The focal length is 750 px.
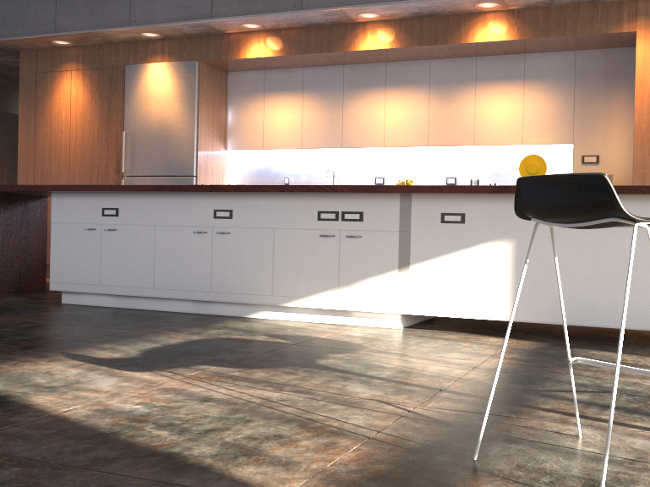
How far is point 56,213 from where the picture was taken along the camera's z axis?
6253mm

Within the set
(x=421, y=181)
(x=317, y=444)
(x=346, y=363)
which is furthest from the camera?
(x=421, y=181)

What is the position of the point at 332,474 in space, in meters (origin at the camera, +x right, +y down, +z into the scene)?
(0.02, 0.62, 2.03)

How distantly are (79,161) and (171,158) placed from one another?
133 centimetres

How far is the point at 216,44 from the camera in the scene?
809 cm

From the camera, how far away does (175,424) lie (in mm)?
2545

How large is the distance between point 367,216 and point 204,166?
12.1 feet

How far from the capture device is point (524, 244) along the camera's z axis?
463 cm

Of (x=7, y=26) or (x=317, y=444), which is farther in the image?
(x=7, y=26)

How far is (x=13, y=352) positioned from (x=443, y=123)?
4942 millimetres

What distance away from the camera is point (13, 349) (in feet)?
13.1

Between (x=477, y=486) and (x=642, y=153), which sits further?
(x=642, y=153)

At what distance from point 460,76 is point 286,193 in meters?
3.02

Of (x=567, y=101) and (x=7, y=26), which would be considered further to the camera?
(x=7, y=26)

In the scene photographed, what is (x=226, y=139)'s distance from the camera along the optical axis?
8689 millimetres

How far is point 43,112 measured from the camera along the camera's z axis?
912cm

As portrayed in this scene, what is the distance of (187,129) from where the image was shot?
8199mm

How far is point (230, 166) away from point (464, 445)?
269 inches

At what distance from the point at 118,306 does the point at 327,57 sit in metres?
3.39

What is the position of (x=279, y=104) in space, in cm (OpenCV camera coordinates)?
(-51, -155, 839)

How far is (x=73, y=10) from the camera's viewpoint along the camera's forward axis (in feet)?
27.2

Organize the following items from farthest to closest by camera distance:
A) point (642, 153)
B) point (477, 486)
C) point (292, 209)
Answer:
point (642, 153) > point (292, 209) > point (477, 486)

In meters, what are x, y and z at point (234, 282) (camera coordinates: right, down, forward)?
(-0.66, 0.29, 5.54)
